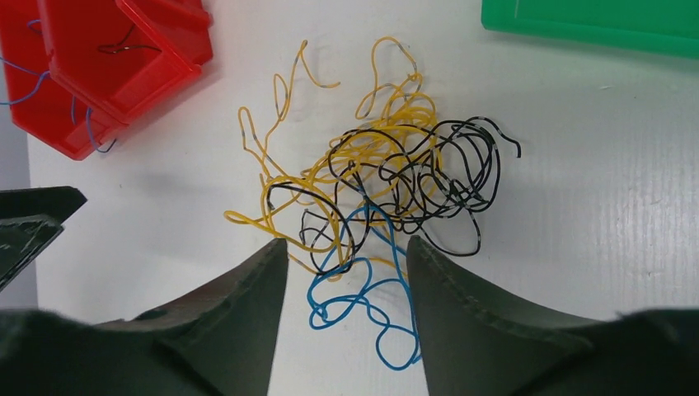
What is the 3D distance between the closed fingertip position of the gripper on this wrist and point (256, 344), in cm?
6.1

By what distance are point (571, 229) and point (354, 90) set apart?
0.506ft

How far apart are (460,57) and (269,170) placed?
6.37 inches

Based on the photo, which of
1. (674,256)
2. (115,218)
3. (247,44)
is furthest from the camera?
(115,218)

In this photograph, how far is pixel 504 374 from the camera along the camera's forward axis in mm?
57

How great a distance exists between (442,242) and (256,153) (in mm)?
166

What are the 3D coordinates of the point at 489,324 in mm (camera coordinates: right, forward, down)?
(25, 63, 22)

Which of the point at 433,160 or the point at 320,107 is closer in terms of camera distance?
the point at 433,160

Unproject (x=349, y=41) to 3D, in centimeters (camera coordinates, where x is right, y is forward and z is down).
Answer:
(-0.1, 24.1, -10.8)

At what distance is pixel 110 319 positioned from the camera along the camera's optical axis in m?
0.445

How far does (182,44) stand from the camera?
0.281m

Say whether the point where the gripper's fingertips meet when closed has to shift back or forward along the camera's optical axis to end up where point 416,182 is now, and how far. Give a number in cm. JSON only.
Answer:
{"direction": "forward", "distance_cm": 6.7}

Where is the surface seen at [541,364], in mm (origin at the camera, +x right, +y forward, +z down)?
(27, 50, 23)

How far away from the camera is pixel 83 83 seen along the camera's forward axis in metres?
0.313

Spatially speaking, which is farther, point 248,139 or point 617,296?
point 248,139

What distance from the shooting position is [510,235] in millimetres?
193

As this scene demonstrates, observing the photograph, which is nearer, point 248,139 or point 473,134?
point 473,134

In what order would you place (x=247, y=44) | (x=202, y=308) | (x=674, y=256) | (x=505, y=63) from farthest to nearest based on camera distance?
1. (x=247, y=44)
2. (x=505, y=63)
3. (x=674, y=256)
4. (x=202, y=308)

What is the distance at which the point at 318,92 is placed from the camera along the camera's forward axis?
25.6cm

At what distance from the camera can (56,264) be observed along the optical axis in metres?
0.528

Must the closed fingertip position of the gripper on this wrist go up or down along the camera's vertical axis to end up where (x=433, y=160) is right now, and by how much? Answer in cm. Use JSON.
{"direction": "up", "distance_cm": 4.2}

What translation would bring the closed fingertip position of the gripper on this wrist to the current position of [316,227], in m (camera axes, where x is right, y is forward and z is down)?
(-0.024, 0.113, 0.001)

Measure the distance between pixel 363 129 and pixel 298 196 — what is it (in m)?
0.073

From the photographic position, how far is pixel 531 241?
0.616 feet

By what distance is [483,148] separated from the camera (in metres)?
0.199

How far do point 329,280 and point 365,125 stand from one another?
0.369ft

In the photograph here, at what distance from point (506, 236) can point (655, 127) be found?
0.269 feet
